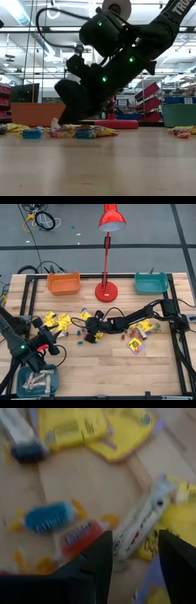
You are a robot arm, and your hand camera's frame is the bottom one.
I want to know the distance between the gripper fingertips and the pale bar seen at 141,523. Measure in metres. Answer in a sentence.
Measured at the fingertips, my distance to the pale bar seen at 141,523 is 0.015 m.

